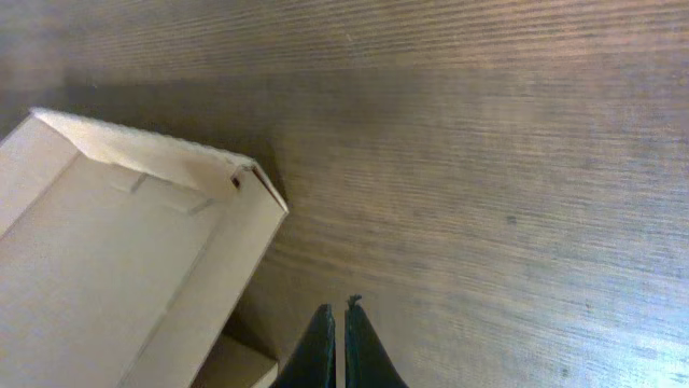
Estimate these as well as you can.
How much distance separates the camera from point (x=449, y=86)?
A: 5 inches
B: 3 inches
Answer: A
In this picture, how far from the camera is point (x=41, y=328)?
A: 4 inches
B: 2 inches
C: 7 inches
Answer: C
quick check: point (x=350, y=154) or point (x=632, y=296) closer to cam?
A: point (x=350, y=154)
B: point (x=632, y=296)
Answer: B
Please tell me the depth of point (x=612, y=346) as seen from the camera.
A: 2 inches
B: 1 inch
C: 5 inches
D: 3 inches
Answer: C
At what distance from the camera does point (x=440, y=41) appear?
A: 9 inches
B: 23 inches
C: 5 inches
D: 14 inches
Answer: C
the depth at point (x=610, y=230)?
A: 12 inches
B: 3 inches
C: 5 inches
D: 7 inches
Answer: C
